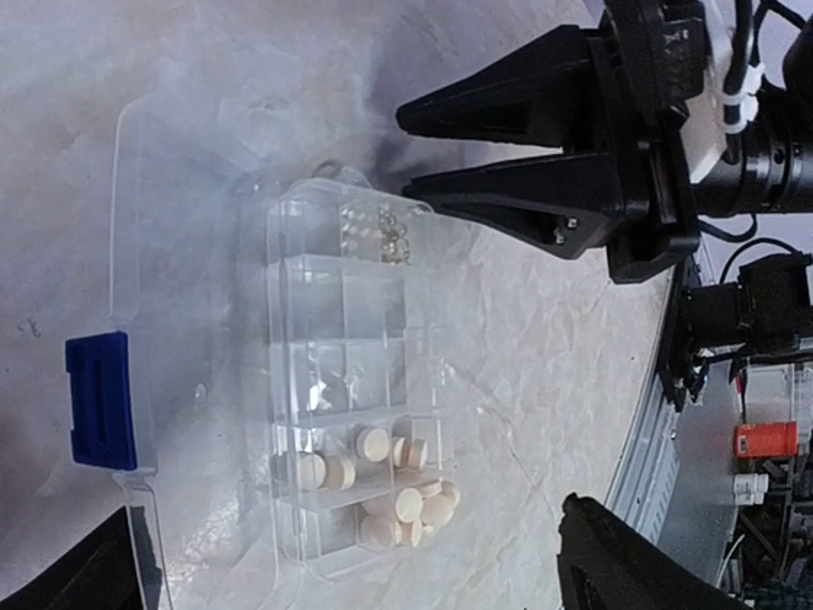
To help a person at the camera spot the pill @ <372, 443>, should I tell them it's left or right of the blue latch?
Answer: Right
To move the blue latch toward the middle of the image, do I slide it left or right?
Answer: Right
